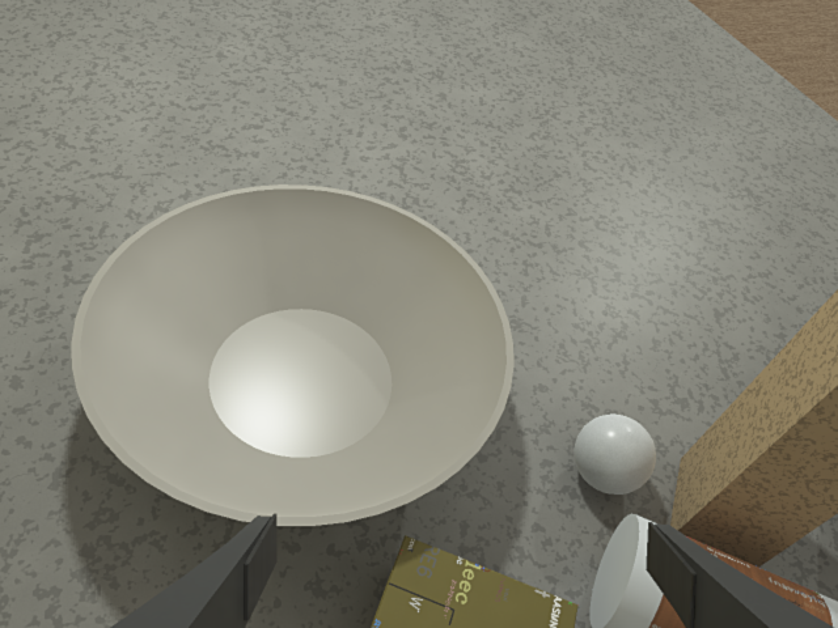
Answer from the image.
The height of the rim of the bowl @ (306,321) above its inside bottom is 4.9 centimeters.
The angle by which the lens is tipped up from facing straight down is 42 degrees.
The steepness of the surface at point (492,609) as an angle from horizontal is 0 degrees.
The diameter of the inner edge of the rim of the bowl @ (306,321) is 21.1 centimeters.
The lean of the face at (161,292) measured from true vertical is 49 degrees.
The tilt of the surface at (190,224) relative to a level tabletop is 53 degrees.
